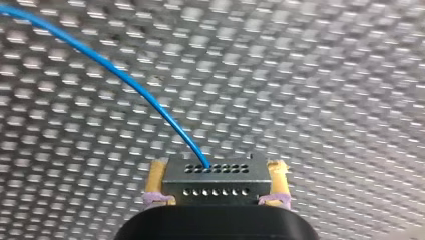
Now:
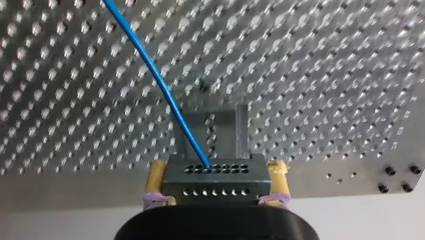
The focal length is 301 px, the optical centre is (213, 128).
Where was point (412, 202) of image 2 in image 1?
out of view
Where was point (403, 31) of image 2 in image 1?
out of view
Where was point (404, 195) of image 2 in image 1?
out of view
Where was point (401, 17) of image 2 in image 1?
out of view
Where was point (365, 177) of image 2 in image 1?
out of view
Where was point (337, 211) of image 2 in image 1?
out of view
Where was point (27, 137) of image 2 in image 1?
out of view
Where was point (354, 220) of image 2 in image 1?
out of view
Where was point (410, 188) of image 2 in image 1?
out of view
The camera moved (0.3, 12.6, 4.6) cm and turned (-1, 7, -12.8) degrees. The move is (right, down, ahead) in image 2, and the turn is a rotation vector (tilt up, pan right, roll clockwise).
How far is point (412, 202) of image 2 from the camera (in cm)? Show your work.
Same point in image 1: out of view, so can't triangulate
Depth: about 39.2 cm
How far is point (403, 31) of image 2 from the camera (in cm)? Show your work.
Same point in image 1: out of view, so can't triangulate
Depth: about 26.2 cm
